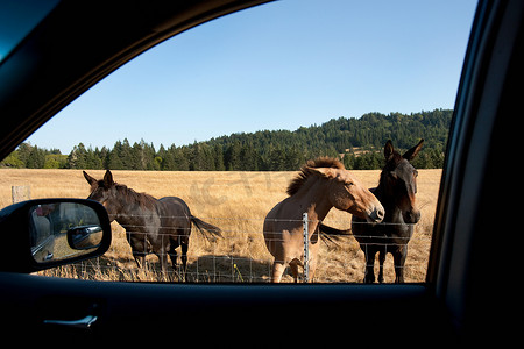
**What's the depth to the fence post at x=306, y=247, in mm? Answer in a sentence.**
Measured from the camera, the fence post at x=306, y=247 is 4333 mm away.

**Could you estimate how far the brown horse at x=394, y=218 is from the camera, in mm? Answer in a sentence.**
The camera sees the brown horse at x=394, y=218 at a depth of 4642 mm.

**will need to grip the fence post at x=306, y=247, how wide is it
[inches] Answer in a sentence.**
A gripper closing on the fence post at x=306, y=247 needs an opening of about 2.1 in.

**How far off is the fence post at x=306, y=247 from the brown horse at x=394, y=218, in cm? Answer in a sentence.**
From the brown horse at x=394, y=218 to the fence post at x=306, y=247 it is 116.2 cm.

